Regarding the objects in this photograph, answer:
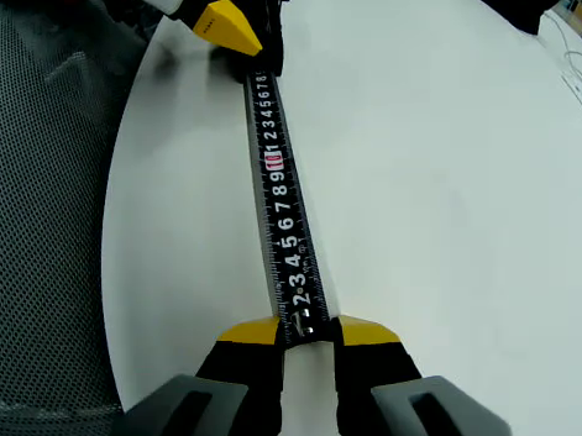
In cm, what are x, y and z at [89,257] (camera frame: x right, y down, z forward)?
(-14.7, 3.2, 15.0)

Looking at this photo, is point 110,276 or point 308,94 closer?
point 110,276

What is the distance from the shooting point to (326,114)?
175 mm

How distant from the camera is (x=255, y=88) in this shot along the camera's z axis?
173mm

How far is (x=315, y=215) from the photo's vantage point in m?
0.151

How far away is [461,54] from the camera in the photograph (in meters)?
0.197

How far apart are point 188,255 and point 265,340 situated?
82 millimetres

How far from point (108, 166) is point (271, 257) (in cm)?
16.8

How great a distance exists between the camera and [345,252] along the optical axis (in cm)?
14.2

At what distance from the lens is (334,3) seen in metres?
0.238

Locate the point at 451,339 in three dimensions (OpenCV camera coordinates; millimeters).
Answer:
(91, 72, 119)

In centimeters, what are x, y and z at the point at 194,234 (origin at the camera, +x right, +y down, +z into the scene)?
(-5.8, 1.0, 15.2)

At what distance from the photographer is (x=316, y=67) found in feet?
0.634

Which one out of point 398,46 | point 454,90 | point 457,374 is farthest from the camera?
point 398,46

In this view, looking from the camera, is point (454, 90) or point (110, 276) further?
point (454, 90)

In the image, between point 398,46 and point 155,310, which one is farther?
point 398,46

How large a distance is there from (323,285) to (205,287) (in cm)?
6.6

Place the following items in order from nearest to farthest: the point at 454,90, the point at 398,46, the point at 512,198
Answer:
1. the point at 512,198
2. the point at 454,90
3. the point at 398,46

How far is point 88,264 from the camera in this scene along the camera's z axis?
0.147 metres

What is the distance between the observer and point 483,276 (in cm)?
12.9

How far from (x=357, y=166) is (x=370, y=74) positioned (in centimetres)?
9.3

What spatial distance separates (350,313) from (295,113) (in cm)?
13.7

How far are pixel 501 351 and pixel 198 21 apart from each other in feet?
0.949
